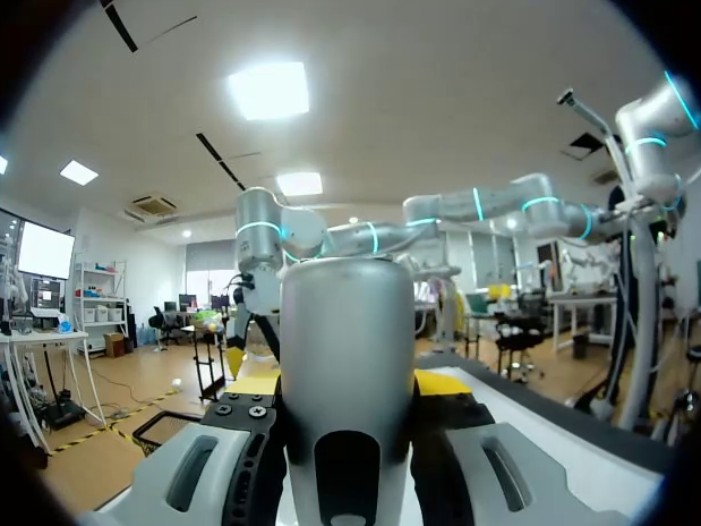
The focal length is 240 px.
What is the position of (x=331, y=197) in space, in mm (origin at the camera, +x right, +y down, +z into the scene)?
(-326, -1105, 3963)

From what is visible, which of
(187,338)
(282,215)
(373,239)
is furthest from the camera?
(187,338)

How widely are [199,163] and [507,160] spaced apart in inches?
158.53

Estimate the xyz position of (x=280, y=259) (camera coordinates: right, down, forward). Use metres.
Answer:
(-0.139, -0.008, 0.462)

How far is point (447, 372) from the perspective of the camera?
1.958 ft

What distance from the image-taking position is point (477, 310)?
7.295 feet

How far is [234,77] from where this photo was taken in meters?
1.223

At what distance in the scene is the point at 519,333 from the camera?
1.943 meters

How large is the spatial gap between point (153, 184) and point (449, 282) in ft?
12.929

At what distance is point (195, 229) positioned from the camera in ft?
14.065

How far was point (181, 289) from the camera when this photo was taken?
15.495 feet

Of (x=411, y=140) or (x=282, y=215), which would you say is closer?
(x=282, y=215)

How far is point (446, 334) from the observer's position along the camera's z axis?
2132mm

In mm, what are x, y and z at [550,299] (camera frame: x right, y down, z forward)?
(2725, 480, 2393)

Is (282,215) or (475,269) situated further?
(475,269)

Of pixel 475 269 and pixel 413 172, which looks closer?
pixel 413 172

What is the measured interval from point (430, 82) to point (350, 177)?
6.273 ft

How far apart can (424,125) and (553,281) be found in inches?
176.50

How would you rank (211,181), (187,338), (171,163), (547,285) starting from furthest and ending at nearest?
(187,338)
(547,285)
(211,181)
(171,163)

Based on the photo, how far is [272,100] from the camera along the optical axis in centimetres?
157.2

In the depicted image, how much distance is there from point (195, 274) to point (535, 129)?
21.923ft

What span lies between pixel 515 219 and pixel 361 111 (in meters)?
4.142

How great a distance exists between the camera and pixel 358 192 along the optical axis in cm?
379.6
